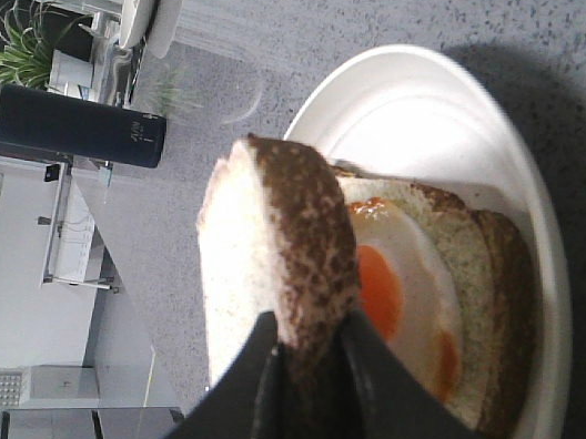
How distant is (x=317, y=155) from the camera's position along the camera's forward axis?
0.377 feet

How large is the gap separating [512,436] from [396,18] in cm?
18.7

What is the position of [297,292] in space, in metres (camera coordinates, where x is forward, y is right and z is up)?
(0.099, 0.001, -0.013)

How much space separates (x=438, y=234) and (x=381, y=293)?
0.093ft

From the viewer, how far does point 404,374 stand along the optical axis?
86 millimetres

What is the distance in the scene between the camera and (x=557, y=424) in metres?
0.13

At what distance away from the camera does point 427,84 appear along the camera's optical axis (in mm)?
202

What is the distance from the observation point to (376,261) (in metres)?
0.19

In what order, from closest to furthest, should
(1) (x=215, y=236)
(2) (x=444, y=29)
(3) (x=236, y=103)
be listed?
(1) (x=215, y=236) → (2) (x=444, y=29) → (3) (x=236, y=103)

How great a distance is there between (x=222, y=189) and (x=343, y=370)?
0.06 metres

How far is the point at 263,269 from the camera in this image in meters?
0.12

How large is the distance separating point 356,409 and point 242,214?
56 millimetres

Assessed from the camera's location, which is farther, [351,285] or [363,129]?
[363,129]

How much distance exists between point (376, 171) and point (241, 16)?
0.30 metres

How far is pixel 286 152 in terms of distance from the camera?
0.371 feet

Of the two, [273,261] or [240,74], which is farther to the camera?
[240,74]

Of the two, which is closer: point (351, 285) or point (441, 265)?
point (351, 285)

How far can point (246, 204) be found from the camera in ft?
0.40

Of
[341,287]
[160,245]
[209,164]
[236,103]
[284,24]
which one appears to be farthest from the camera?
[160,245]

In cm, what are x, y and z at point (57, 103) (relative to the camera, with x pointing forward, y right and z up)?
(64.9, -27.7, 13.7)

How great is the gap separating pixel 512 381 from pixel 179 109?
1.860ft

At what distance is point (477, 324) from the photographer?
0.16 metres

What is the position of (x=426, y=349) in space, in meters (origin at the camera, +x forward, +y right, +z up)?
(0.169, 0.041, -0.040)
